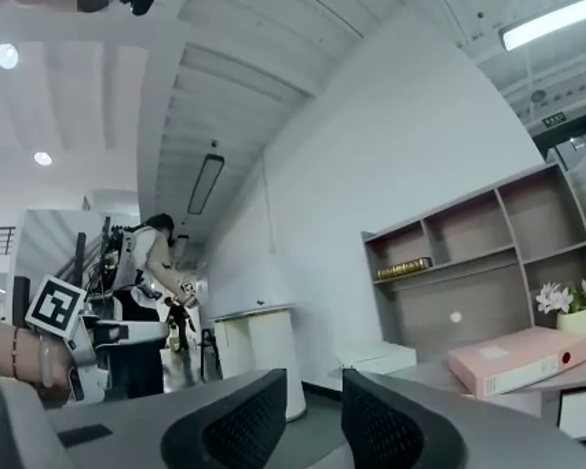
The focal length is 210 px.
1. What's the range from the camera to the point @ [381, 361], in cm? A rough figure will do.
57 cm
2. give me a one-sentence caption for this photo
a gripper's view of a grey shelf unit and a pink binder in a white-walled room, with a person standing off to the left.
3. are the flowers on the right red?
no, they're white
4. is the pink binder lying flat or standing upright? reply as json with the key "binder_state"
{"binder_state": "lying flat"}
